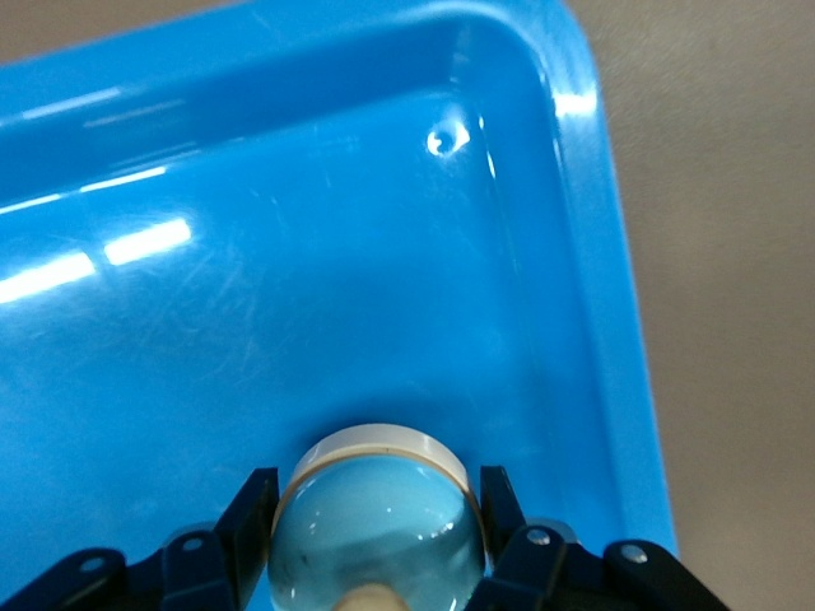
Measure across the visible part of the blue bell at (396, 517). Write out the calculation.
True size: about 5.6 cm
Edge pixels: (274, 517), (480, 517)
Size in the image = 480 - 274 = 206 px
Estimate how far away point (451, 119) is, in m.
0.150
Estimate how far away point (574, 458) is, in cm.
16.3
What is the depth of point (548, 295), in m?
0.149
